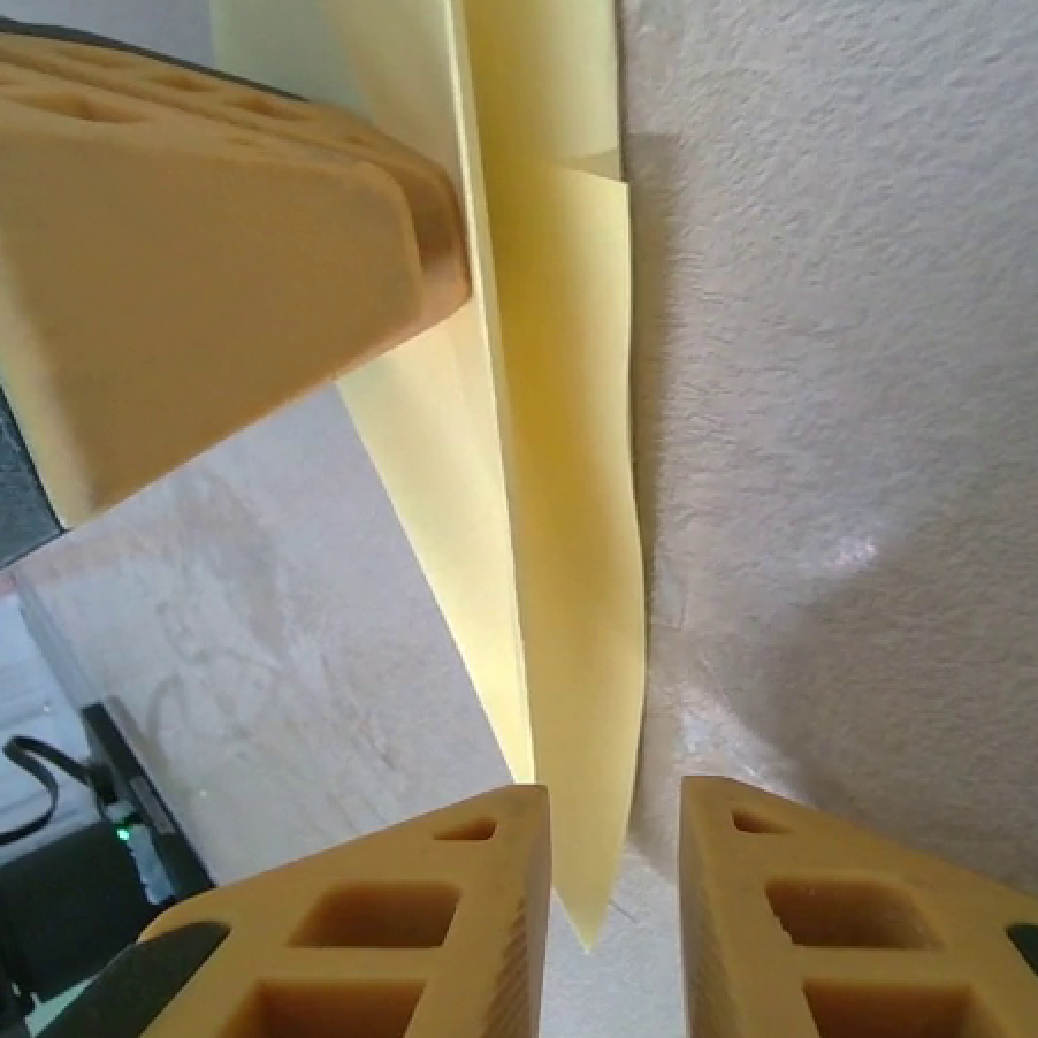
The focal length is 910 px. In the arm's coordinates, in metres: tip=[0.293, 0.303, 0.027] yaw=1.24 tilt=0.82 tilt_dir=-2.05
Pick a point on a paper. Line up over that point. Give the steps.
Paper: at (475, 51)
Going straight down, the gripper lands at: (723, 753)
Gap right in the image ≈ -0.032 m
Gap up in the image ≈ 0.076 m
Image right, in the arm's axes = (cos(yaw), sin(yaw)) = (cos(1.24), sin(1.24)) = (0.325, 0.946)
Image up, in the arm's axes = (-sin(yaw), cos(yaw)) = (-0.946, 0.325)
Move = gap right * image right + gap up * image up = -0.032 * (0.325, 0.946) + 0.076 * (-0.946, 0.325) = (-0.082, -0.006) m
Goal = tip + move = (0.293, 0.303) + (-0.082, -0.006) = (0.211, 0.297) m
Distance to move = sqrt((-0.082)^2 + (-0.006)^2) = 0.082 m
Lined up before the move (within 0.02 m)? 0.082 >= 0.02, so no
